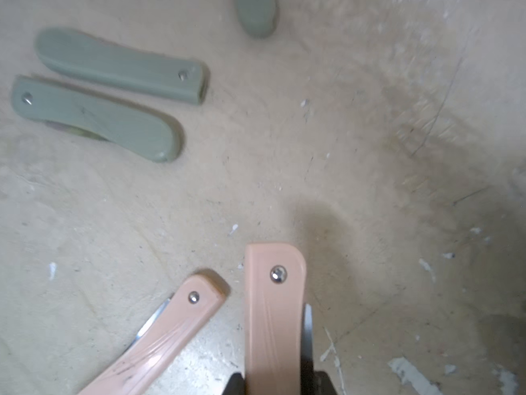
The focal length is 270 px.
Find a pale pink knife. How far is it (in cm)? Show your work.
Pixel: (112, 392)
Endpoints: (127, 349), (156, 377)
Apparent size = √((156 - 127)² + (377 - 349)²) = 40 px
Physical size ≈ 2.0 cm
Depth = focal length · physical size / apparent size = 270 · 2.0 / 40 = 13.5 cm
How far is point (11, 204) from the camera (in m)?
0.154
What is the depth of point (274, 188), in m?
0.151
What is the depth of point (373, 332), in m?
0.141
